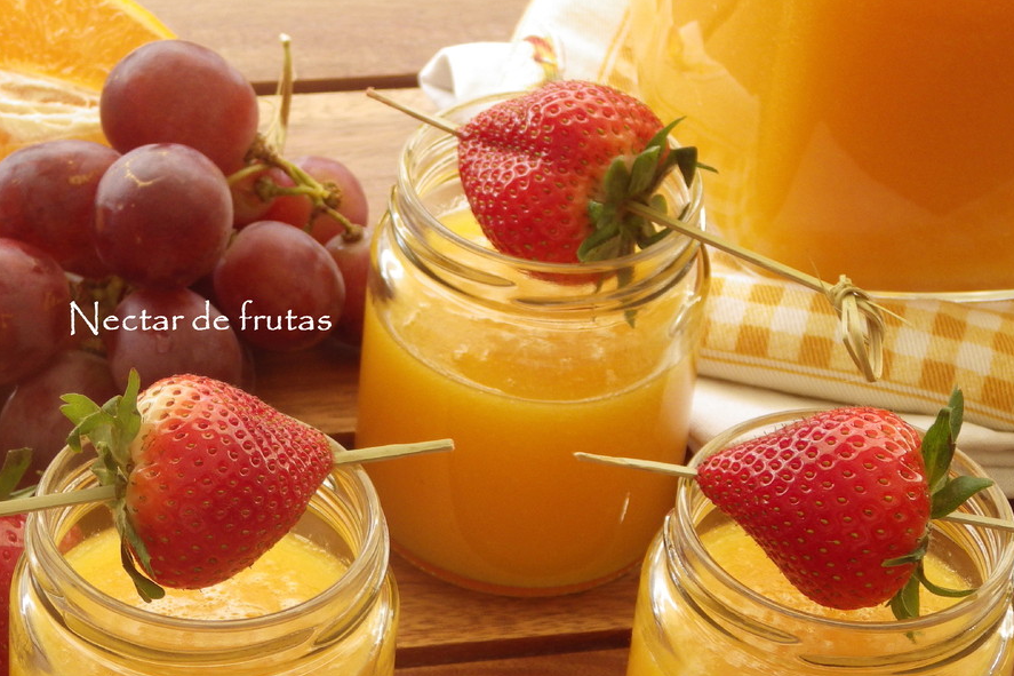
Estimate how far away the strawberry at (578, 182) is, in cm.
65.2
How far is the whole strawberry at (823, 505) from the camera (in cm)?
59.0
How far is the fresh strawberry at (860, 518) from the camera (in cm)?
59.0
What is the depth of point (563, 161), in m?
0.63
